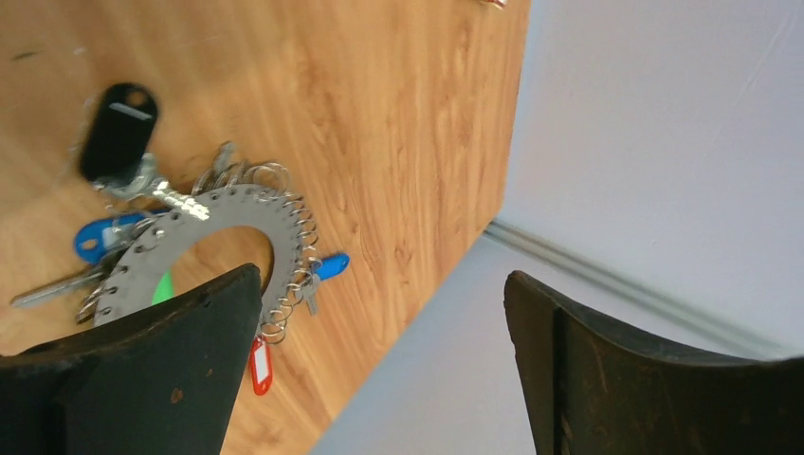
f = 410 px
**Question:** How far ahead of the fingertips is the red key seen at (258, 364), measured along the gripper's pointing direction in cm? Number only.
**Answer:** 3.8

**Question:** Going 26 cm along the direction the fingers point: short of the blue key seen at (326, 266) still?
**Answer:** nope

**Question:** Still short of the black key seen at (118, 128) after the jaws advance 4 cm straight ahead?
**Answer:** yep

